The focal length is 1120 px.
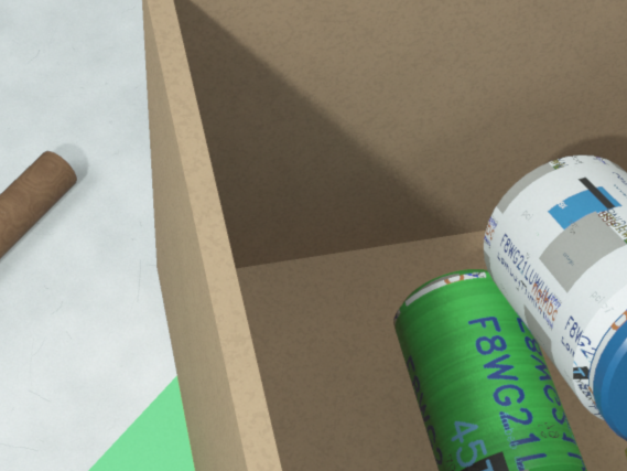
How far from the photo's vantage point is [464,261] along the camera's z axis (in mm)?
630

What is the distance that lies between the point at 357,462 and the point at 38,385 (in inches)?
6.60

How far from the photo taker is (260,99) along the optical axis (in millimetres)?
499

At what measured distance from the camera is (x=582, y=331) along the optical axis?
0.443 m

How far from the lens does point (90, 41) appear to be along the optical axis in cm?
70.2

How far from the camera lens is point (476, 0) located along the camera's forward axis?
0.478m

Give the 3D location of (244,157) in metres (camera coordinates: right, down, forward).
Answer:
(-0.033, -0.037, 0.531)

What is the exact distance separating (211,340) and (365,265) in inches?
10.19

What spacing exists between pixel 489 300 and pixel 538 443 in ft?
0.246

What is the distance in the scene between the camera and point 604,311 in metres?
0.438

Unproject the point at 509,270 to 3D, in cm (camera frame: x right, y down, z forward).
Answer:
(8.8, 1.6, 50.3)

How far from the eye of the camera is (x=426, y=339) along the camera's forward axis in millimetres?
540

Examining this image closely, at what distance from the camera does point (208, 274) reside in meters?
0.357

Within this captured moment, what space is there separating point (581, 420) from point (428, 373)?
0.101m

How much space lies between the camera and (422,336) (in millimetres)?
542

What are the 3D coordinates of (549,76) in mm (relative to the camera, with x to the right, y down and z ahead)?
(112, -75, 535)
